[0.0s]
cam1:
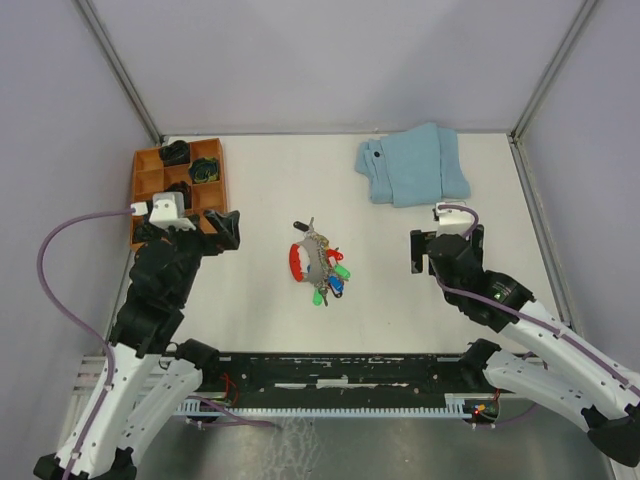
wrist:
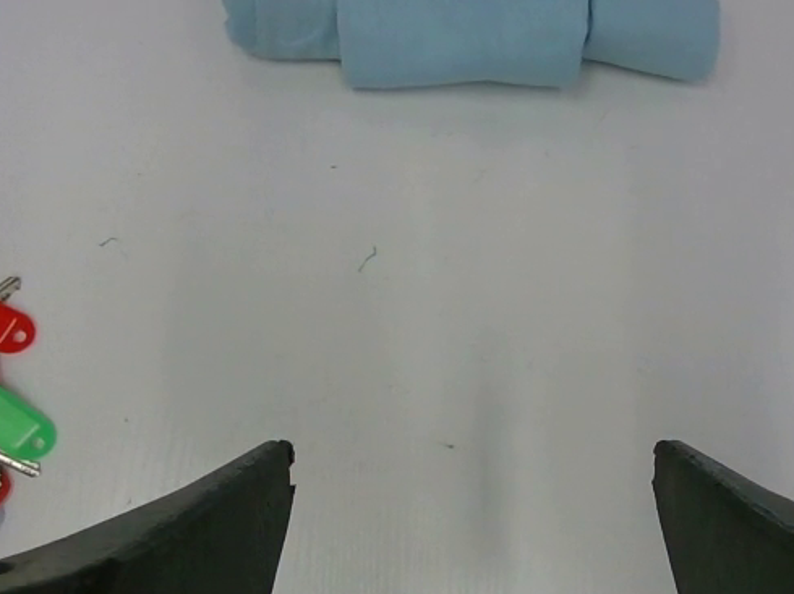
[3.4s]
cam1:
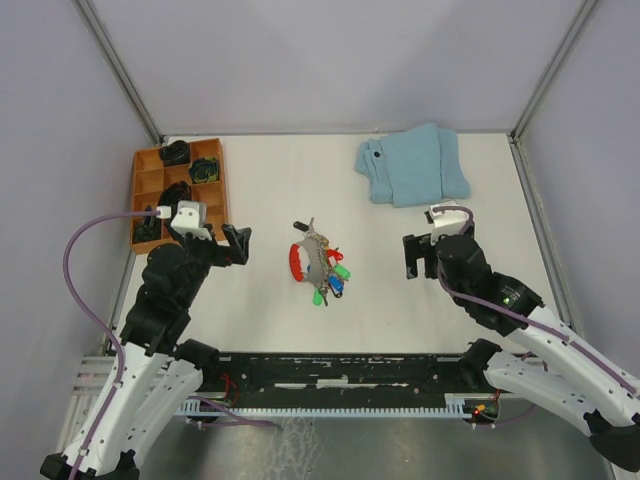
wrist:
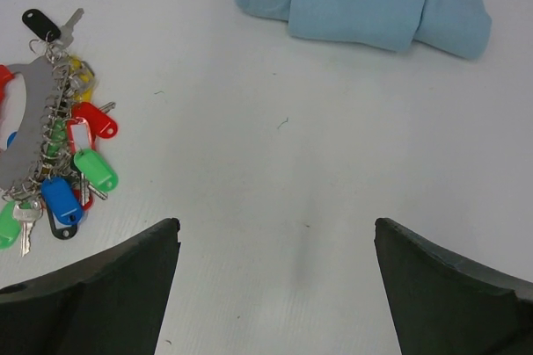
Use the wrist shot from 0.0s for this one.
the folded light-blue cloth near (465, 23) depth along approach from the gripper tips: 27.6 cm
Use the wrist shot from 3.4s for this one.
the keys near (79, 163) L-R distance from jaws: left by 19.1 cm
